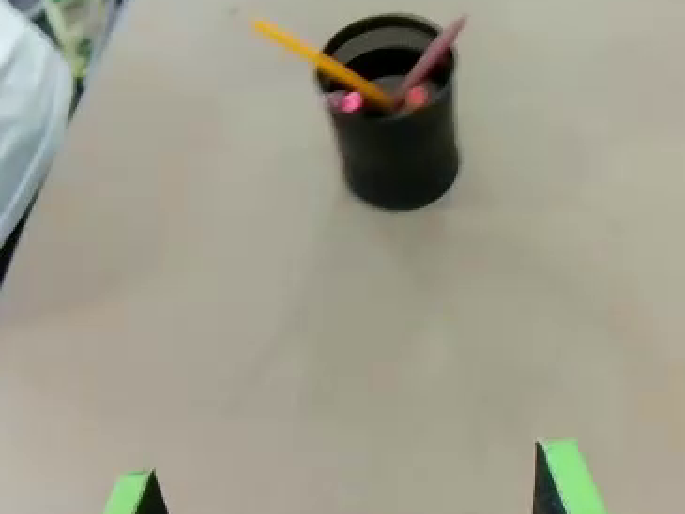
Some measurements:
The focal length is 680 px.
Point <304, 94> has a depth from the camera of 51.6 cm.
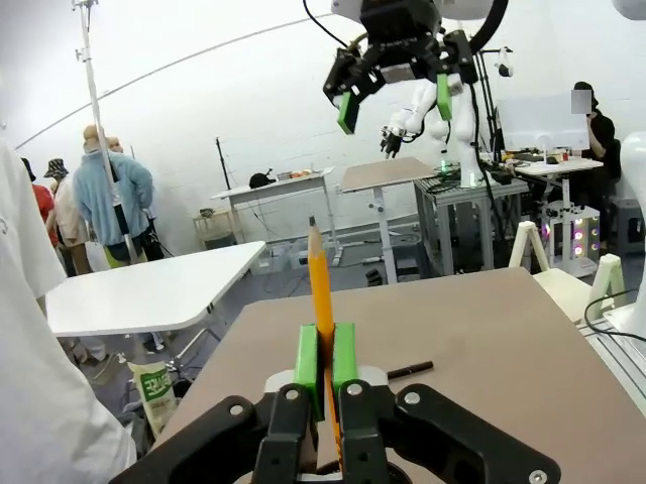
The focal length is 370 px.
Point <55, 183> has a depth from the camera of 290.1 cm.
